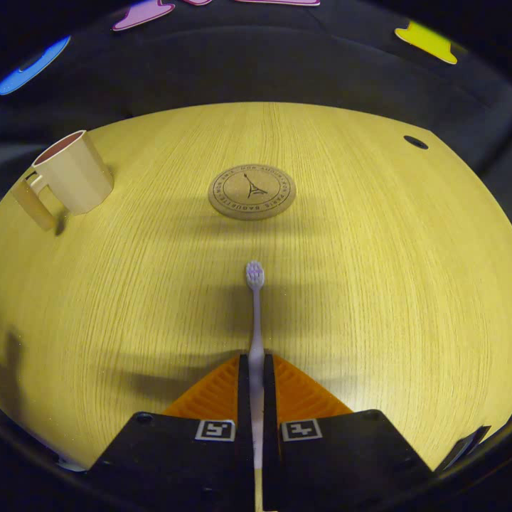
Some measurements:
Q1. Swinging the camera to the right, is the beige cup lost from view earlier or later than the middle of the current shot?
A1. earlier

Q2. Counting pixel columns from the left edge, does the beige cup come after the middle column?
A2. no

